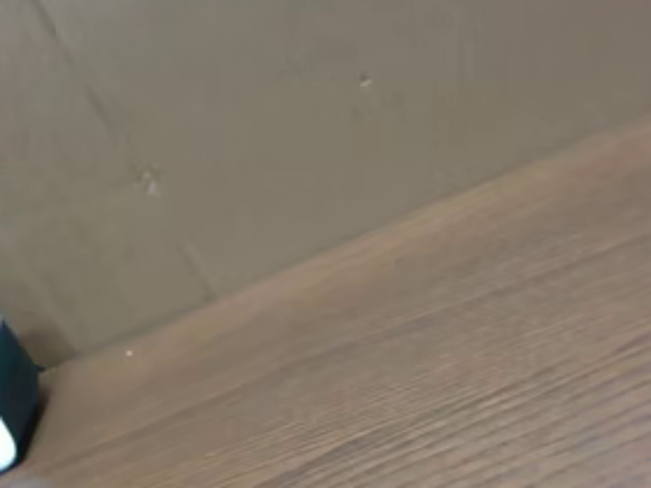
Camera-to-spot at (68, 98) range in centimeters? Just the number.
59.2
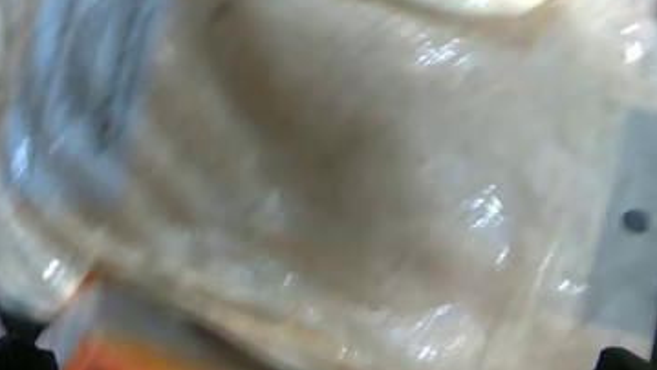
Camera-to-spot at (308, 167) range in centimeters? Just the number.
16.8
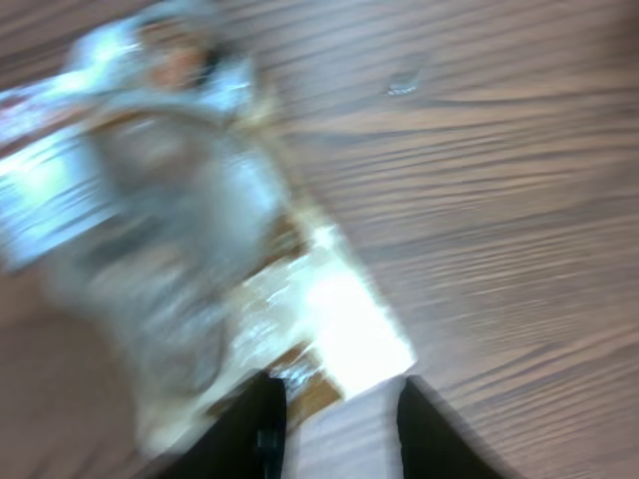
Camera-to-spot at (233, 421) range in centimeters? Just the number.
7.0
